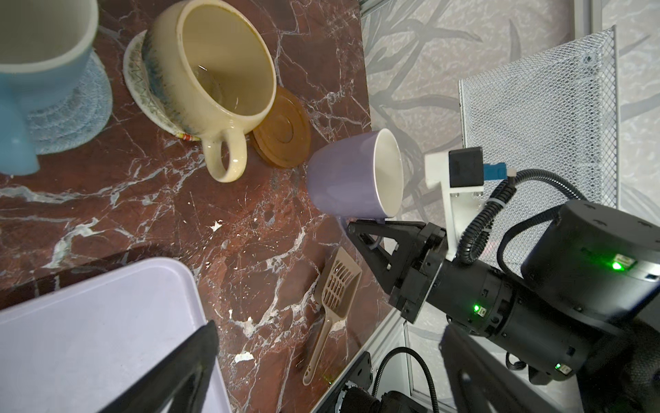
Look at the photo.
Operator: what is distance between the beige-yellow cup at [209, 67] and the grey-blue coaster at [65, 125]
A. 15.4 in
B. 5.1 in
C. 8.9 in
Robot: B. 5.1 in
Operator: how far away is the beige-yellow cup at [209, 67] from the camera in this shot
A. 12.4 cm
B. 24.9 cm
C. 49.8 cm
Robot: B. 24.9 cm
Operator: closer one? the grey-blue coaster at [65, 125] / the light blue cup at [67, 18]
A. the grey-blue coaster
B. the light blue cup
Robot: B. the light blue cup
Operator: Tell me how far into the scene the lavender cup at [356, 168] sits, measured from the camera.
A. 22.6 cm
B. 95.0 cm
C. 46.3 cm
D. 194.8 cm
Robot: A. 22.6 cm
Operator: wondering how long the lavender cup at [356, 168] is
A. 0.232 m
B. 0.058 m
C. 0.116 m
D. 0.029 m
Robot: C. 0.116 m
